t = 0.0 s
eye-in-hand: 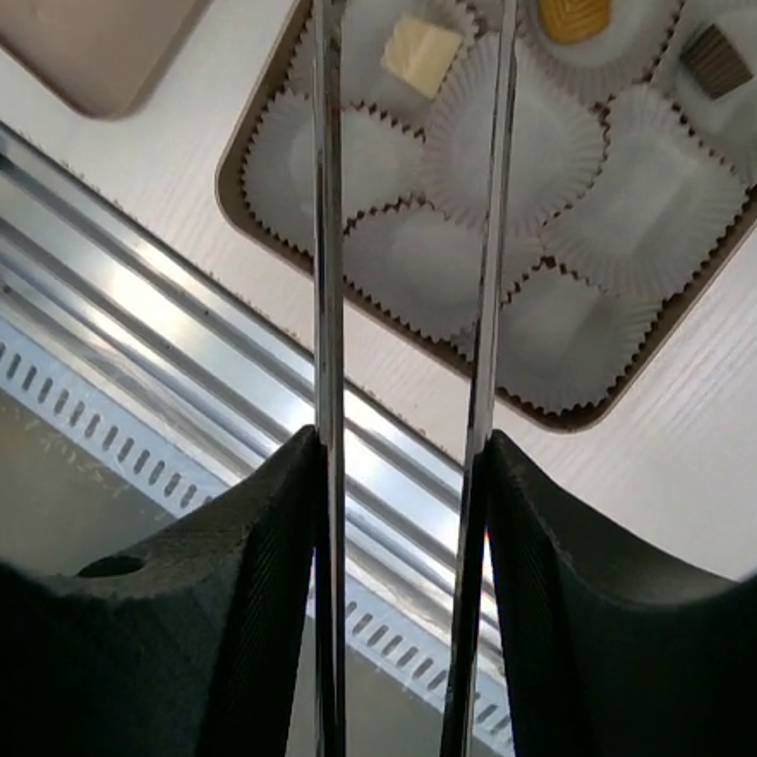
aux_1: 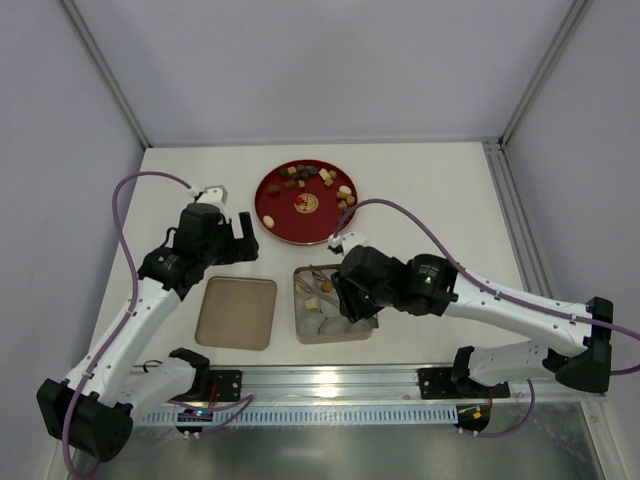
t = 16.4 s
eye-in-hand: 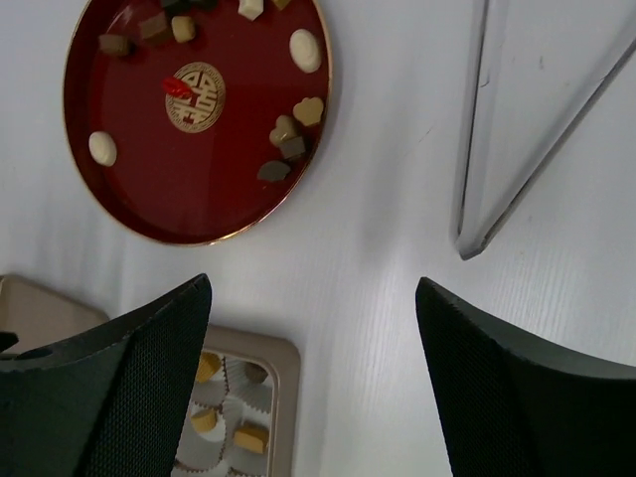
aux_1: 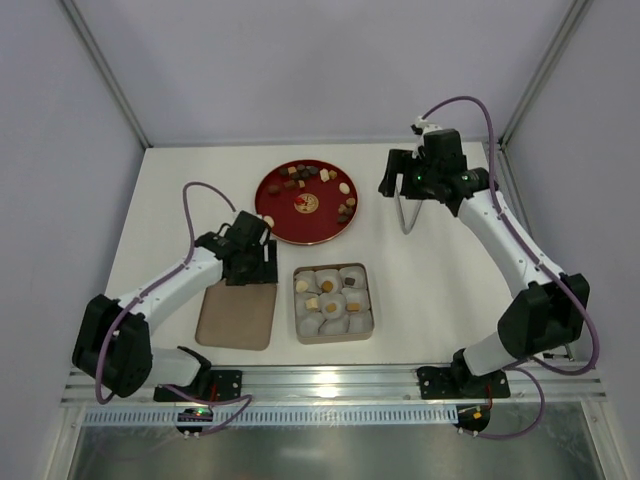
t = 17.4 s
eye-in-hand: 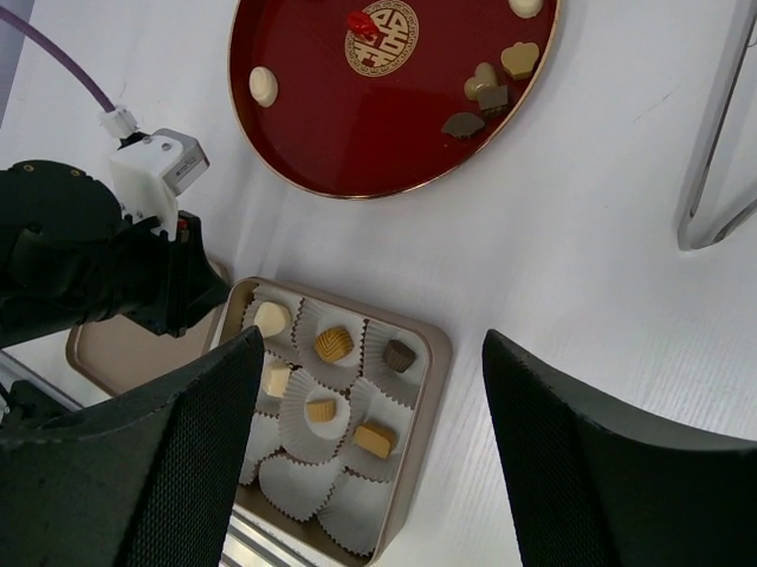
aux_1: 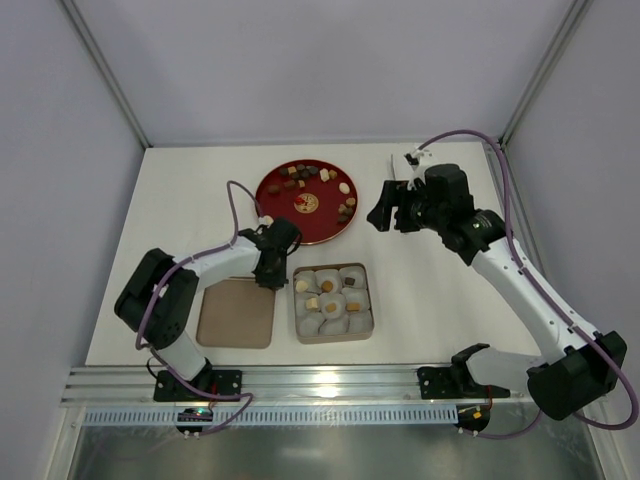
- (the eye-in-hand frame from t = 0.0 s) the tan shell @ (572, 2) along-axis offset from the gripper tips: 190mm.
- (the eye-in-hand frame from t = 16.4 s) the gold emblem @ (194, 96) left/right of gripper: Left.
